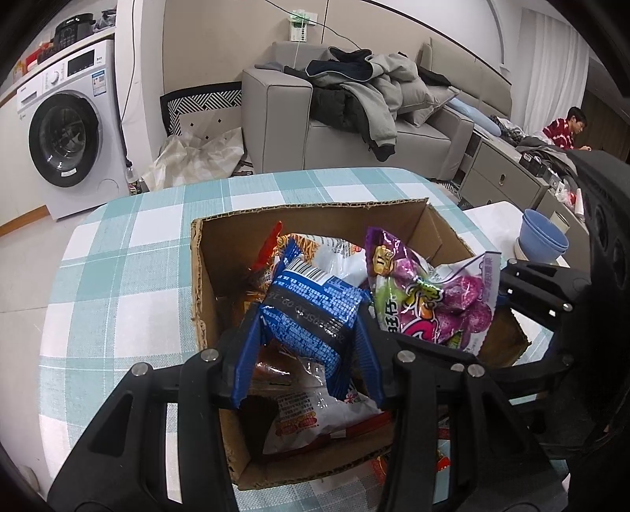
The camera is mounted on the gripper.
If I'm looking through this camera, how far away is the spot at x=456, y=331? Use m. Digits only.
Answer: 0.143
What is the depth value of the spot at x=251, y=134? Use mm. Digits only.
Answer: 1308
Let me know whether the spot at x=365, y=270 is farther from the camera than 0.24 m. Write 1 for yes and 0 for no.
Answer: 0
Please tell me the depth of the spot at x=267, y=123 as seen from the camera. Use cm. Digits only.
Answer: 92.5
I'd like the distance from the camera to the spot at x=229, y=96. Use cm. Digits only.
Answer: 162.8
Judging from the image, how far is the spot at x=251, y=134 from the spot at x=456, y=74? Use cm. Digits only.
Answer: 243.7
